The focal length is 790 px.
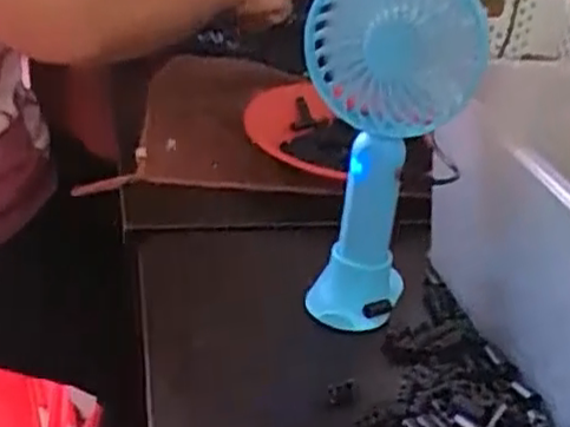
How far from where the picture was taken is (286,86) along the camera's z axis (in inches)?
29.52

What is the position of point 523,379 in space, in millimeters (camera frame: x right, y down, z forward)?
(132, 92, 436)

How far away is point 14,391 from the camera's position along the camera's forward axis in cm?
103.1

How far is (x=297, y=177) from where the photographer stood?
25.57 inches

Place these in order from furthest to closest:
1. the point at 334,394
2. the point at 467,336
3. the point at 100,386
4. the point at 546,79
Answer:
the point at 100,386, the point at 546,79, the point at 467,336, the point at 334,394

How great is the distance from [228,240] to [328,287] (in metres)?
0.124

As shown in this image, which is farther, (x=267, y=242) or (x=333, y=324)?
(x=267, y=242)

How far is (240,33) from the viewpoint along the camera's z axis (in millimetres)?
999

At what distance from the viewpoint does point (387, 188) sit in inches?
19.30

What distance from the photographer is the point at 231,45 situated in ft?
3.369

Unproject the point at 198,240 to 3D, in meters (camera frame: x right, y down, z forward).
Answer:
(-0.067, 0.021, 0.615)

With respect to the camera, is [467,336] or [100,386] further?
[100,386]

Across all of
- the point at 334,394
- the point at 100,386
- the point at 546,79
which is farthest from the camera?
the point at 100,386

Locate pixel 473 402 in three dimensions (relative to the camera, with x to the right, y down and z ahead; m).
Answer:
(0.102, 0.103, 0.427)

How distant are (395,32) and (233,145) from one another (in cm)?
23.4

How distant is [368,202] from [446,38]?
0.110m

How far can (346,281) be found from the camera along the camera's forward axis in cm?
50.8

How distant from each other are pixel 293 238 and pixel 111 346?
249 millimetres

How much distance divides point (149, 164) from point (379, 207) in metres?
0.248

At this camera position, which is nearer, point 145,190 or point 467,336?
point 467,336

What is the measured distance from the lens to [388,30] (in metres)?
0.437

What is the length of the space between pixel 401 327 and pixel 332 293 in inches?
1.93

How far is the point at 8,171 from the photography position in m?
0.857
